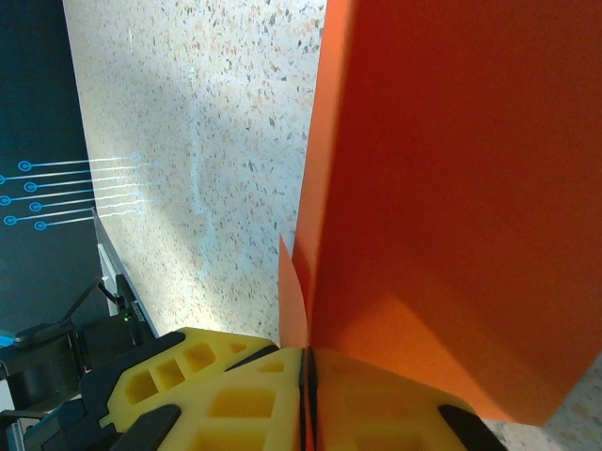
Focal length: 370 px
Pixel column 344, row 241 from the paper at column 451, row 188, distance? Answer: approximately 1.3 inches
So how far away from us is the paper at column 451, row 188 in this picture? Answer: approximately 3.0 inches
Pick the nearer of pixel column 418, row 349 and pixel column 146, row 181. Answer: pixel column 418, row 349
the camera and pixel column 344, row 241 more than 9 inches apart? True or false? Answer: false
How far would I have to move to get from pixel column 269, row 112 to pixel column 12, row 325 in a straight line? Answer: approximately 31.7 inches
What is the depth separation between pixel column 269, row 112 and pixel column 12, row 325, the farther of the two? Answer: approximately 21.7 inches
